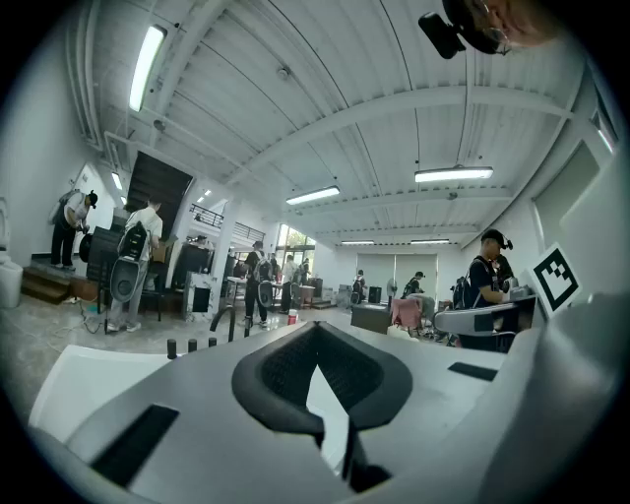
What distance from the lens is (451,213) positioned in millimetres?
4208

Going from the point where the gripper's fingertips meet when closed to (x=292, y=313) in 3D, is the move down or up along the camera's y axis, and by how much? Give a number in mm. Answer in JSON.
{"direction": "down", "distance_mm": 645}

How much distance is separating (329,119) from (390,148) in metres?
1.379

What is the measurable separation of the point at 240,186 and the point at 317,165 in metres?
2.745

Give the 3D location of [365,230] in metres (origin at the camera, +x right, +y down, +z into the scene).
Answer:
(2.336, -0.852, 6.990)

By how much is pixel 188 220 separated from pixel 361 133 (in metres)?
5.753

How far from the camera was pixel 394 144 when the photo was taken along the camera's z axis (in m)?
2.410

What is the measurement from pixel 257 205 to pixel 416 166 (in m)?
5.058

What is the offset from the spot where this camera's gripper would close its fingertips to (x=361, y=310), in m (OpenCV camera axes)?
(0.776, 1.052, 2.356)

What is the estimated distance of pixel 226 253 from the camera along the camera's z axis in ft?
13.337

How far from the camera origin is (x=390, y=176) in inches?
131.75

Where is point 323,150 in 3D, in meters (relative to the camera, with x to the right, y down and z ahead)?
(0.128, -2.146, 2.900)

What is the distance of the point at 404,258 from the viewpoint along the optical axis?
23.788 feet

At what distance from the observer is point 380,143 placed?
2469 millimetres

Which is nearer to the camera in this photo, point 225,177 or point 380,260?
point 225,177

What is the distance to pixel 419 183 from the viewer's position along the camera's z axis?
3299 millimetres

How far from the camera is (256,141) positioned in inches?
107.40

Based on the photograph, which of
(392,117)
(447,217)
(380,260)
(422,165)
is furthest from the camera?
(380,260)

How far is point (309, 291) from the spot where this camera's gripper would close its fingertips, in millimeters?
7508

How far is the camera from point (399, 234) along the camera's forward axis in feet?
20.233

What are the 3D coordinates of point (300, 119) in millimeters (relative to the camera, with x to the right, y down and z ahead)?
(-306, -2355, 2207)

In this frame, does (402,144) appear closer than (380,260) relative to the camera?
Yes

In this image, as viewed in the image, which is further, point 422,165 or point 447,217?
point 447,217

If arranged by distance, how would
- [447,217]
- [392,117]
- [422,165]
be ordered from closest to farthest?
[392,117] < [422,165] < [447,217]

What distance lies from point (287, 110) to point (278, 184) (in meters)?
2.453

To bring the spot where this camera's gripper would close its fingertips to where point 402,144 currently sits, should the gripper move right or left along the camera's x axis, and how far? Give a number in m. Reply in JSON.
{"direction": "right", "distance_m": 1.667}

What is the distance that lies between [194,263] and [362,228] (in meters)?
6.766
